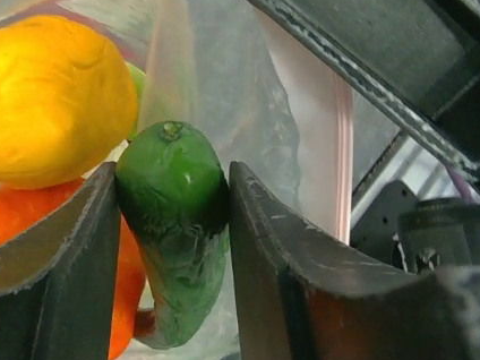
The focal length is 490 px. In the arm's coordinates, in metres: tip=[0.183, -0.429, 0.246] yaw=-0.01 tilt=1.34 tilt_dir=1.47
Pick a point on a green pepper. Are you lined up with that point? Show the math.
Green pepper: at (174, 180)
Going straight down, the gripper lands at: (174, 174)
Offset right in the picture ≈ -0.006 m
Offset up in the picture ≈ -0.008 m
Picture right, in the arm's axes = (cos(yaw), sin(yaw)) = (cos(-0.01), sin(-0.01)) = (1.000, -0.010)
Picture up, in the arm's axes = (-sin(yaw), cos(yaw)) = (0.010, 1.000)
Move = offset right × picture right + offset up × picture up = -0.006 × (1.000, -0.010) + (-0.008) × (0.010, 1.000) = (-0.006, -0.008) m
New position = tip + move = (0.183, -0.429) + (-0.006, -0.008) = (0.177, -0.437) m
Length of the move = √((-0.006)² + (-0.008)²) = 0.010 m
Lined up (within 0.02 m)? 0.010 < 0.02, so yes
